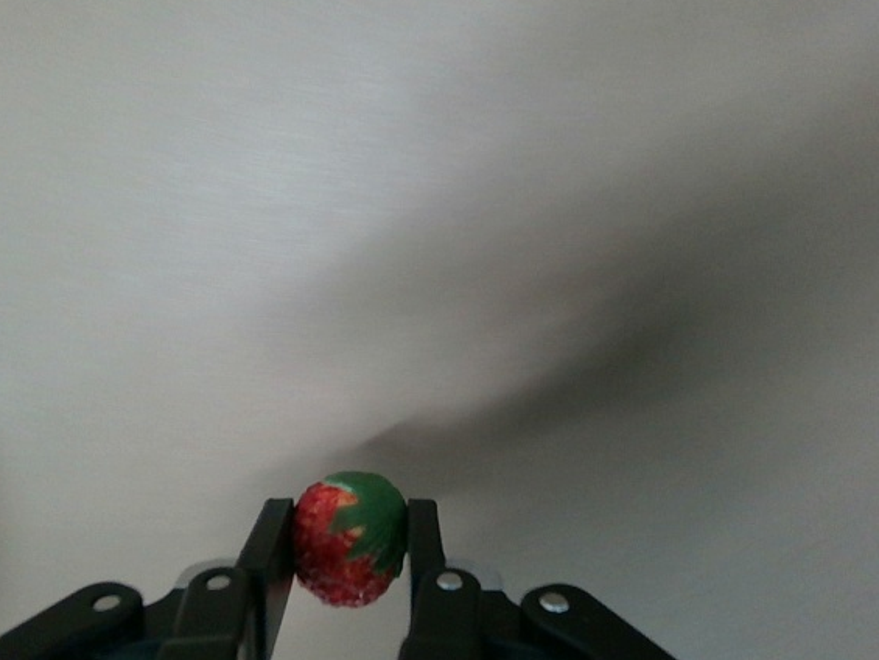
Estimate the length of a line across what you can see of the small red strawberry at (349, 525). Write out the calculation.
Real span ≈ 3.2 cm
Edges: (349, 472), (349, 606)
Span in the image = 606 - 472 = 134 px
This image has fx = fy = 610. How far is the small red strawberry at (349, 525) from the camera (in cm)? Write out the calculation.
Depth = focal length × real span / span in the image = 610 × 3.2 / 134 = 14.6 cm
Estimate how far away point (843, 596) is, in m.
0.203
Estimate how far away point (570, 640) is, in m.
0.099
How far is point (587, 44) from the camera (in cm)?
18.1
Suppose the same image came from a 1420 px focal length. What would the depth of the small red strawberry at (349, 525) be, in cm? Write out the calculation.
Depth = focal length × real span / span in the image = 1420 × 3.2 / 134 = 33.9 cm
